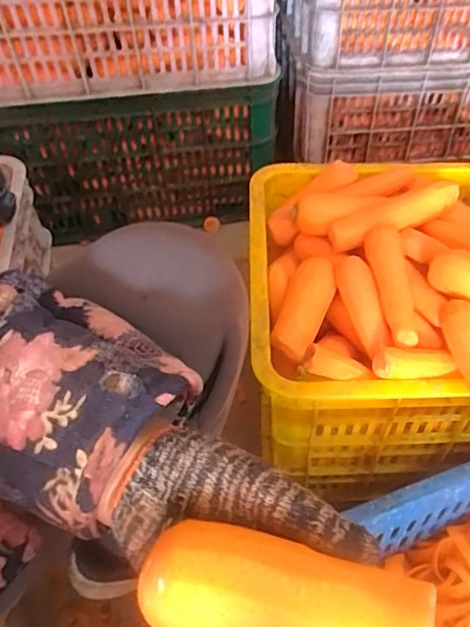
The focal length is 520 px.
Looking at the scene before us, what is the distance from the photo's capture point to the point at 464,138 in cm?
96.3

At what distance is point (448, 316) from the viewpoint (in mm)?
476

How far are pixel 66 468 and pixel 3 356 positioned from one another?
0.232 ft

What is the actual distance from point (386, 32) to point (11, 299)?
75.6 centimetres

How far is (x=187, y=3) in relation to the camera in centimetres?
77.1

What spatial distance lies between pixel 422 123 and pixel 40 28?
24.22 inches

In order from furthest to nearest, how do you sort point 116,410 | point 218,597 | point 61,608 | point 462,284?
point 61,608, point 462,284, point 116,410, point 218,597

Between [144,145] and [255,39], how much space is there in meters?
0.245

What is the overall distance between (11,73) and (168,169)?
0.264 meters

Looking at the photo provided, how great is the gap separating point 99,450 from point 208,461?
2.34 inches

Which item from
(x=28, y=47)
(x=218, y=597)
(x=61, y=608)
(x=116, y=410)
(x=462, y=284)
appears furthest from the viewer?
(x=28, y=47)

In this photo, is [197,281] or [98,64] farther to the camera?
[98,64]

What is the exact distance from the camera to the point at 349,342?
0.549 meters

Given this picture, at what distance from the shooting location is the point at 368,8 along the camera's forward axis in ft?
2.679

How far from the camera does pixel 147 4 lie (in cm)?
76.2

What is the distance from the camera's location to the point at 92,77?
825 mm

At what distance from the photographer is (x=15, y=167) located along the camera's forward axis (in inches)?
28.84

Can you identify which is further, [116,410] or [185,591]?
[116,410]

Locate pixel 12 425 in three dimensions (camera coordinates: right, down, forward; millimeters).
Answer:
(-113, 60, 284)

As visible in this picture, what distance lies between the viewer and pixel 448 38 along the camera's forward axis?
84.8cm

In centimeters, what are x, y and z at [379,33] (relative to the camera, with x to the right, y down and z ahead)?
(22.9, -42.7, 84.0)

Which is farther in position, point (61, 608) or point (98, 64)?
point (98, 64)

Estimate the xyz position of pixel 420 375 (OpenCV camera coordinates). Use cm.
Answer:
(17.2, 5.9, 46.3)
